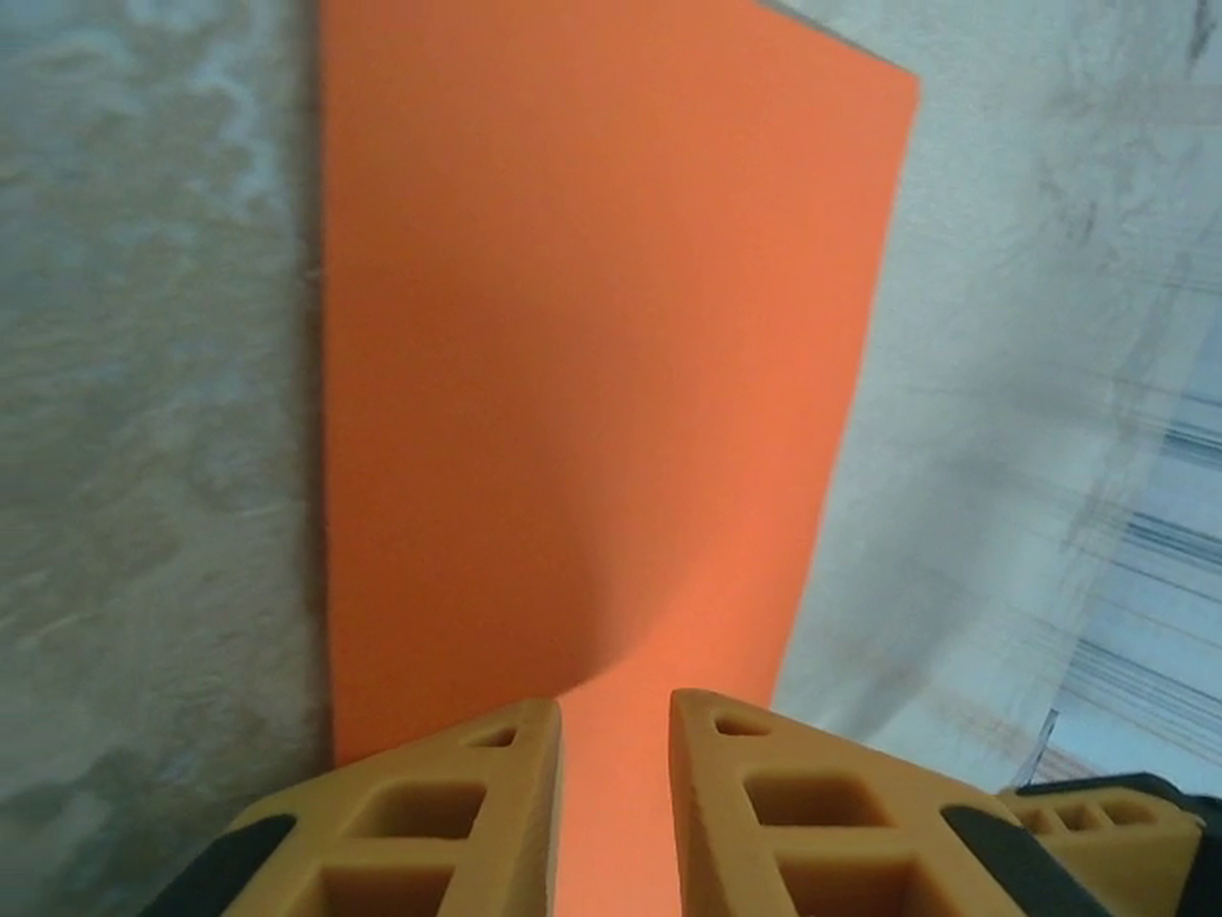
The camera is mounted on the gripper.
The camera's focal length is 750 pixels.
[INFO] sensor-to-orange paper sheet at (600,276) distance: 8.1cm
